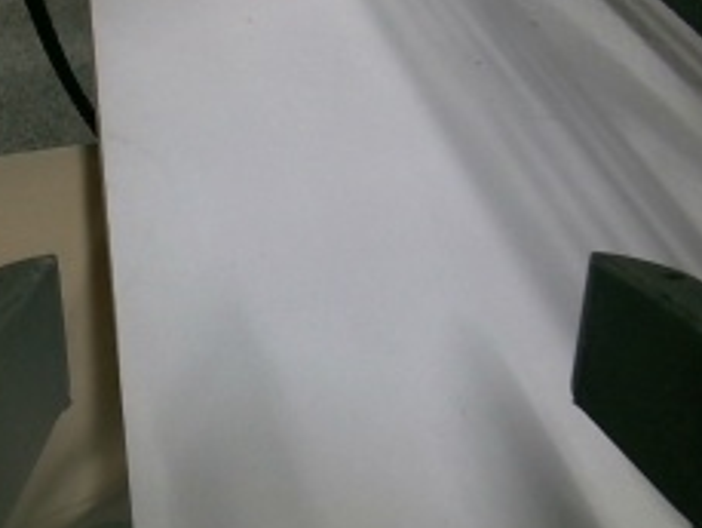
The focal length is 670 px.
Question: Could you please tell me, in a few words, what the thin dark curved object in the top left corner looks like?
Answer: A black cable or cord

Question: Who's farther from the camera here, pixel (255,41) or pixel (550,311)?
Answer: Pixel (255,41)

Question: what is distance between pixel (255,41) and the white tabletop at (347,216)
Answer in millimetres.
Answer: 71 mm

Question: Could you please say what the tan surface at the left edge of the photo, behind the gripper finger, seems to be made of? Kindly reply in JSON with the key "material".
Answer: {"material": "possibly cardboard or wood"}

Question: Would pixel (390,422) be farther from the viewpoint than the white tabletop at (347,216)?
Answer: No

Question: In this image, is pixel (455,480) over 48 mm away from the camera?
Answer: Yes

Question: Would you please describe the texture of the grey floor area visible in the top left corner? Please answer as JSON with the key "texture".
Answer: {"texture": "speckled, like carpet"}

